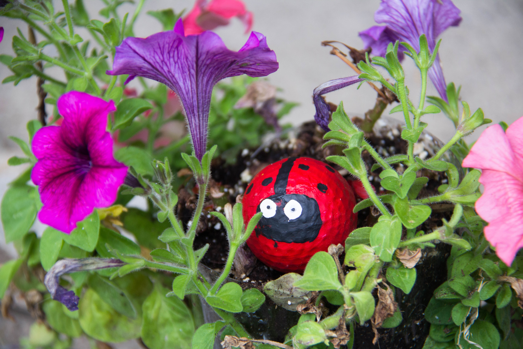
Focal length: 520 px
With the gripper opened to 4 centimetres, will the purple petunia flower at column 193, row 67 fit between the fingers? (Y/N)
N.
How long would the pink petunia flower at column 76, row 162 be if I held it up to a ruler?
Approx. 4.9 centimetres.
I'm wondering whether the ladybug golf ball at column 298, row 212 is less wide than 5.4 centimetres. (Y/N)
Y.
